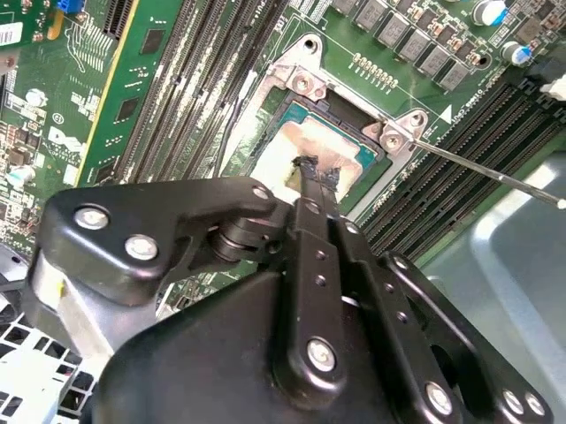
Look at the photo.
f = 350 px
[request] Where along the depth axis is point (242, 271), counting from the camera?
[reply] Roughly 211 millimeters from the viewpoint.
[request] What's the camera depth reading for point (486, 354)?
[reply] About 92 millimeters.
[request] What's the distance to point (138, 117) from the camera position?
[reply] 154 millimeters.
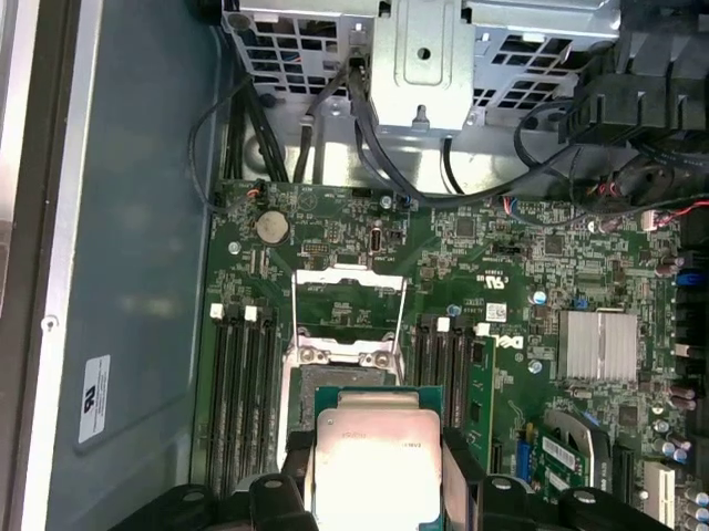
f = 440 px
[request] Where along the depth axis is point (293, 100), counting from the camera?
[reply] Roughly 302 millimeters from the viewpoint.
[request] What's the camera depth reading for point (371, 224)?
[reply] About 282 millimeters.
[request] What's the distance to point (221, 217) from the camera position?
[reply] 281 millimeters.
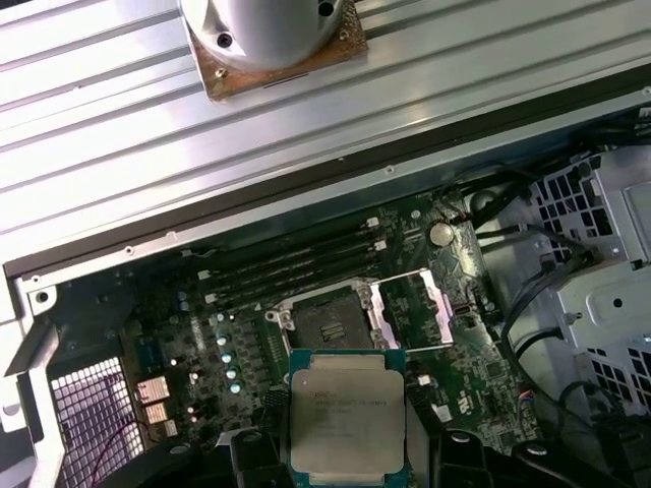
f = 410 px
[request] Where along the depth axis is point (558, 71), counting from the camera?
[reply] Roughly 377 millimeters from the viewpoint.
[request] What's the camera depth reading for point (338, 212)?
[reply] About 337 millimeters.
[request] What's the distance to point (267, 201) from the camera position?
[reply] 203 millimeters.
